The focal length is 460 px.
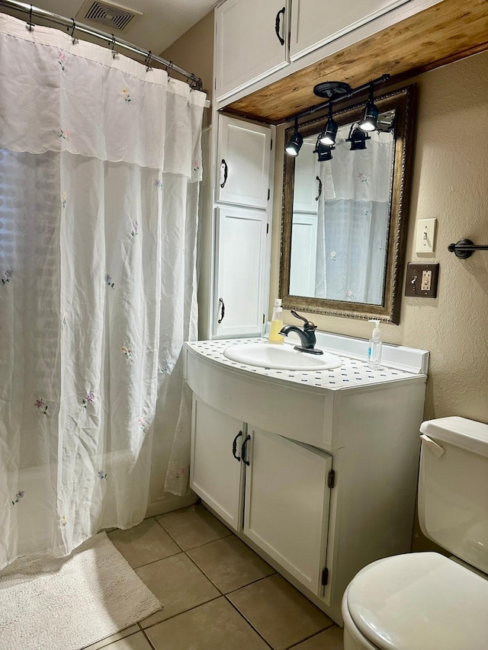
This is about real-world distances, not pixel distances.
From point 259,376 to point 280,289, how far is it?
0.79m

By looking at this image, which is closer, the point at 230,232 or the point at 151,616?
the point at 151,616

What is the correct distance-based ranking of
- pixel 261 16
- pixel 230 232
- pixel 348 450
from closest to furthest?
pixel 348 450
pixel 261 16
pixel 230 232

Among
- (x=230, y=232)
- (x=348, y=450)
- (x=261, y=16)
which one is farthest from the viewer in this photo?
(x=230, y=232)

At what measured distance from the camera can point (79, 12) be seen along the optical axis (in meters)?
2.20

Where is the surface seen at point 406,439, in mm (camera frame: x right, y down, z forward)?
(578, 406, 1644)

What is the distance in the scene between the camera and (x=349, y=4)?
4.67ft

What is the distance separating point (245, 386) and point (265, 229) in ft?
3.16

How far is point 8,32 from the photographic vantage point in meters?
1.62

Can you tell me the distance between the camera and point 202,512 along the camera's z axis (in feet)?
7.56

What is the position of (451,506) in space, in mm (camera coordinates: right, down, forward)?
(623, 544, 1389)

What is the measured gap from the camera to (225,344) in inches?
85.8

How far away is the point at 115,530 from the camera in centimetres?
213

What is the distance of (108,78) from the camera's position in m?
1.85

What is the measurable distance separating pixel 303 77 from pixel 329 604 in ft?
6.18

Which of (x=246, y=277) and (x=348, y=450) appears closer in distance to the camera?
(x=348, y=450)

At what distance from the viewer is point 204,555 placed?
6.47 feet

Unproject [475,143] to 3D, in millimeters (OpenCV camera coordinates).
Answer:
(749, -588, 1499)

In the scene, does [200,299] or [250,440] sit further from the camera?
[200,299]

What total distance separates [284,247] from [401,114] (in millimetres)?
795

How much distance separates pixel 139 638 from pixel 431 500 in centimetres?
105

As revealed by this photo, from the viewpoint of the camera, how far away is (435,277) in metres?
1.62

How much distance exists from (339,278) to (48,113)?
4.28ft
